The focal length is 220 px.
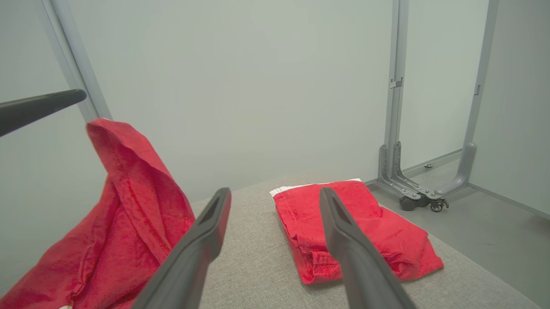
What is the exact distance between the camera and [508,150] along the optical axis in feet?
2.307

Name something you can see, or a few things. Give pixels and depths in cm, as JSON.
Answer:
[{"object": "garment", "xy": [129, 218], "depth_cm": 23.0}]

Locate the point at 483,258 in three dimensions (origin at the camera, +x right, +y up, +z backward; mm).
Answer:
(596, -295, -587)

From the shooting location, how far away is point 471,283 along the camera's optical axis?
8.32 inches

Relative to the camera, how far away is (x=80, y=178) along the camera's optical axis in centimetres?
61.2

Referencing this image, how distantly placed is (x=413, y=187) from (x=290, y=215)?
2.751ft

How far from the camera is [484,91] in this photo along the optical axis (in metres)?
0.743

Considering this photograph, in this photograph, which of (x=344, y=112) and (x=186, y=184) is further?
(x=344, y=112)

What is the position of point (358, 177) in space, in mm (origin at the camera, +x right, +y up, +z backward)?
(373, -103, -981)

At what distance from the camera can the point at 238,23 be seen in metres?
0.656

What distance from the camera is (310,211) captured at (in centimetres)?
28.5

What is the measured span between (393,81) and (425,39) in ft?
0.647

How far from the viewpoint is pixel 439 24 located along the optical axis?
0.879 meters

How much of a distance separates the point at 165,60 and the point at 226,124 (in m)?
0.240

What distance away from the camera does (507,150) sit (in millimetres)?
707

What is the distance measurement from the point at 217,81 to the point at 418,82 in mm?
808

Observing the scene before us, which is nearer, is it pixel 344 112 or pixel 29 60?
pixel 29 60

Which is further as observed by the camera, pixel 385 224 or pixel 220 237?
pixel 385 224
